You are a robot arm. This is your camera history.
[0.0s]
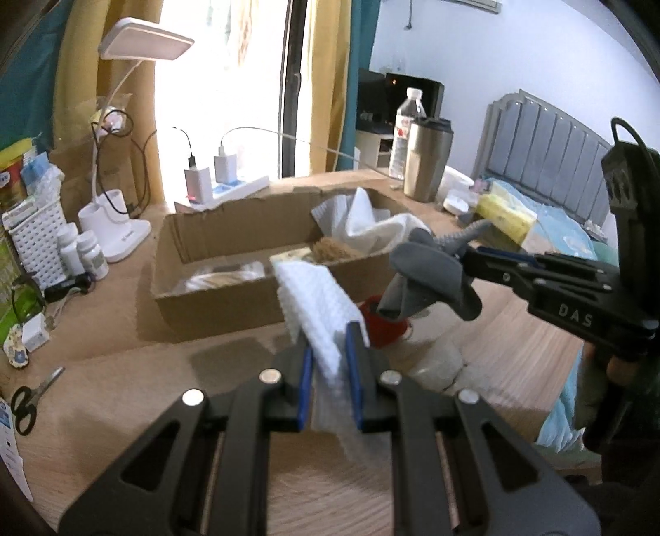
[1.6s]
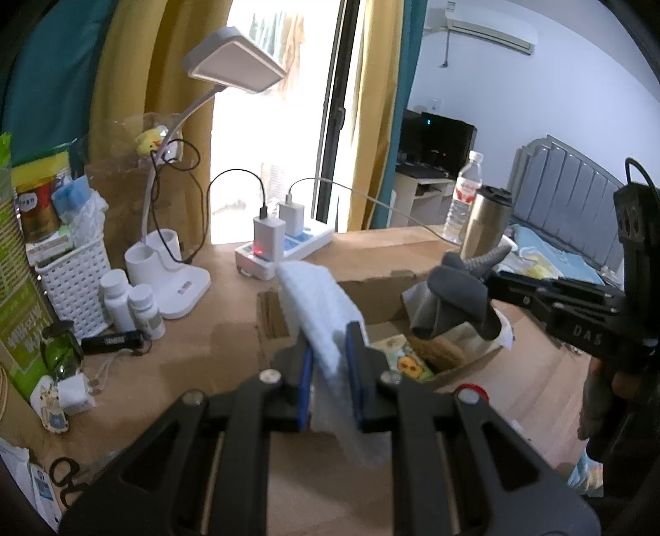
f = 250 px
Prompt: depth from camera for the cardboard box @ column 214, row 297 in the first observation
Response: 16.8 centimetres

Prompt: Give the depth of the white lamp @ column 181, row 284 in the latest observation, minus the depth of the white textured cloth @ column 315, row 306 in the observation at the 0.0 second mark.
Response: 19.1 centimetres

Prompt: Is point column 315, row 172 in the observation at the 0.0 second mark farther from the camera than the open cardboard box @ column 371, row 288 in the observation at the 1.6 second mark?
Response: Yes

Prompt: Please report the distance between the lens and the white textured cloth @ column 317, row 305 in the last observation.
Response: 11.5 centimetres

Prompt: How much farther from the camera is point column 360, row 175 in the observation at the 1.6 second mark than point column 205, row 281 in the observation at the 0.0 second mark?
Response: 82.1 centimetres

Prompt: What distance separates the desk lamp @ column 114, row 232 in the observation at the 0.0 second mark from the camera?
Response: 27.8 centimetres

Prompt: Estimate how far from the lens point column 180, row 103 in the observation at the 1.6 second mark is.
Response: 33.2 centimetres

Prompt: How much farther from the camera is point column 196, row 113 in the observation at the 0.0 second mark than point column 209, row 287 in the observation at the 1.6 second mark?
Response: 80.5 centimetres

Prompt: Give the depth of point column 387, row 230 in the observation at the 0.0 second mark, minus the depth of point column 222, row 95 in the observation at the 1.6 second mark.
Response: -105.2 centimetres

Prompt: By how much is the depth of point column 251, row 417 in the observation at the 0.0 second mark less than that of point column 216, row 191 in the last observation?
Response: 175.0 centimetres

